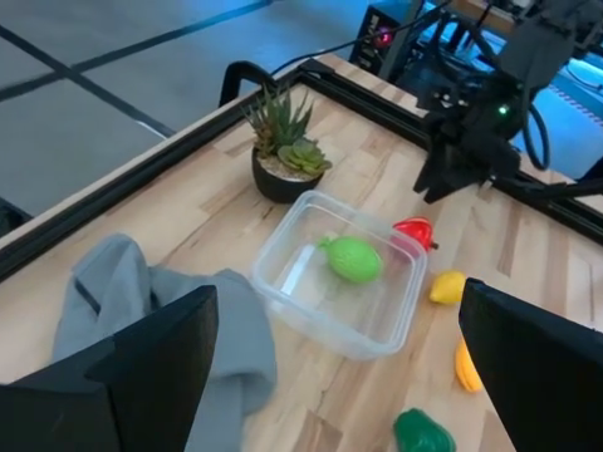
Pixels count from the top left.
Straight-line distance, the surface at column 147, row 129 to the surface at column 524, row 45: 180.6 centimetres.
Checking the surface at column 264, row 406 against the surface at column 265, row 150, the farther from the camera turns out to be the surface at column 265, row 150.
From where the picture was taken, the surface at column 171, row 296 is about 40.2 centimetres away.
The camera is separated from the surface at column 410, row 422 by 38.4 centimetres.
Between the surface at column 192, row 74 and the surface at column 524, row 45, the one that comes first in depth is the surface at column 524, row 45.
